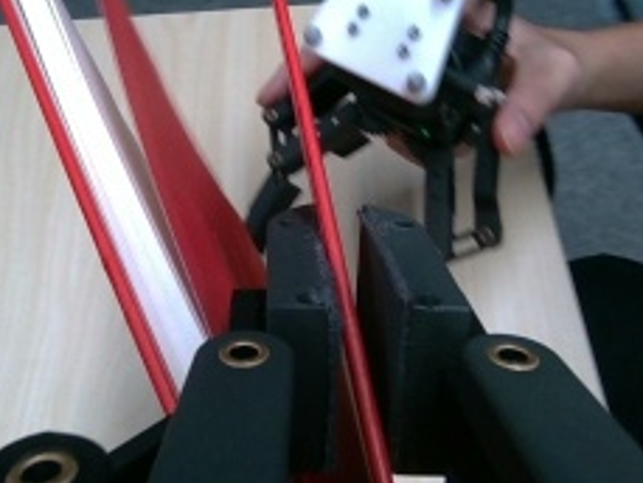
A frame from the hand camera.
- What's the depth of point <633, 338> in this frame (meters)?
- About 0.437 meters
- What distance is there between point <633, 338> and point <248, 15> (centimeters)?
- About 37.5 centimeters
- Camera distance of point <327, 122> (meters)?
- About 0.280 meters
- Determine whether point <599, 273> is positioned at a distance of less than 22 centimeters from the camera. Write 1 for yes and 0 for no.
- 0
